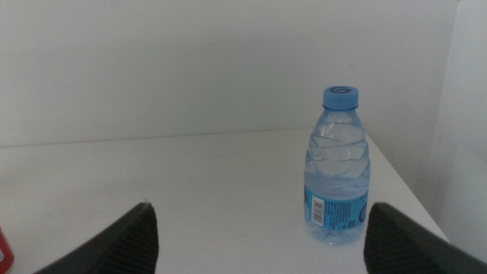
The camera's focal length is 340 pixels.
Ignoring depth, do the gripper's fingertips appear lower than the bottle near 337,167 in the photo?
Yes
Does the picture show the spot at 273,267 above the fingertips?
No
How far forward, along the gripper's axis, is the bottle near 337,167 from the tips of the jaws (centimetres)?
~20.4 cm
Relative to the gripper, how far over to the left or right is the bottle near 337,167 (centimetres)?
Right 8.4 cm
